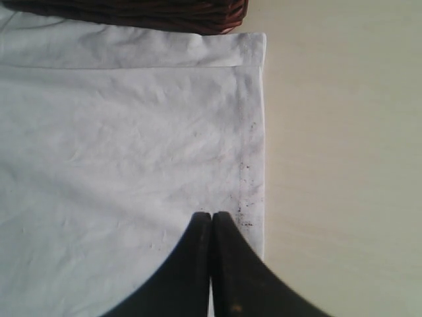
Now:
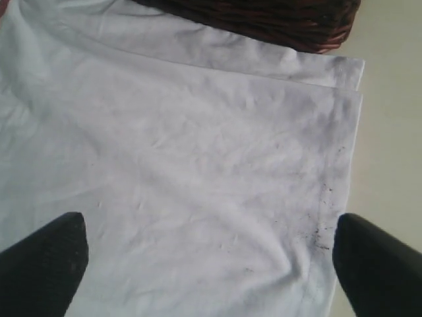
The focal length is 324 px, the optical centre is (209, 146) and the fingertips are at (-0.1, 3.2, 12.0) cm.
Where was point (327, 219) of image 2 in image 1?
[248, 196]
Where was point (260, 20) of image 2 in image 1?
[158, 11]
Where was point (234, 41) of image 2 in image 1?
[139, 35]
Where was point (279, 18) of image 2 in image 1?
[174, 5]
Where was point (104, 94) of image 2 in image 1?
[13, 116]
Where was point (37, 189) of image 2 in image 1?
out of view
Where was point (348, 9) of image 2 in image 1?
out of view
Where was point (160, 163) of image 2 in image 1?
[80, 175]
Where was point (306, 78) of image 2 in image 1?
[214, 60]
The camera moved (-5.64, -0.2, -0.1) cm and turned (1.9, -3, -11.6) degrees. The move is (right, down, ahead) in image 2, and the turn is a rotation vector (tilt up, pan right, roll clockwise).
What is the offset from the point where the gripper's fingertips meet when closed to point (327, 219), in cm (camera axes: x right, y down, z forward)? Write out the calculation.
Match in image 1: (248, 196)
Lens distortion: small
With the camera's turn undone = (248, 196) rotated by (-1.9, 3, 11.6) degrees = (253, 216)
Shift in x = 253 − 327 = -74 px
Pixels from centre = 253 − 209 = 44 px
Depth = (focal length × move right − pixels from centre × move ahead) / shift = (324 × (-5.64) − 44 × (-0.1)) / (-74) = (-1827.36 − (-4.4)) / (-74) = -1822.96 / (-74) = 24.6 cm
Right of the camera = (x − centre x) × depth / focal length = (327 − 209) × 24.6 / 324 = 9.0 cm
Down from the camera = (y − centre y) × depth / focal length = (219 − 146) × 24.6 / 324 = 5.5 cm
From the fingertips = (right, down, depth) − fingertips = (9.0, 5.5, 24.6) − (-0.1, 3.2, 12.0) = (9.1, 2.3, 12.6) cm
Between the fingers? no
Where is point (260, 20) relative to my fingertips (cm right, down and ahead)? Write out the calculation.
Match in image 1: (158, 11)
Lens distortion: small
With the camera's turn undone = (158, 11) rotated by (-1.9, 3, 11.6) degrees = (202, 18)
Shift in x = 202 − 260 = -58 px
Pixels from centre = 202 − 209 = -7 px
Depth = (focal length × move right − pixels from centre × move ahead) / shift = (324 × (-5.64) − (-7) × (-0.1)) / (-58) = (-1827.36 − 0.7) / (-58) = -1828.06 / (-58) = 31.5 cm
Right of the camera ≈ 4.9 cm
Down from the camera ≈ -12.1 cm
From the fingertips = (right, down, depth) − fingertips = (4.9, -12.1, 31.5) − (-0.1, 3.2, 12.0) = (5.0, -15.3, 19.5) cm
Between the fingers? no
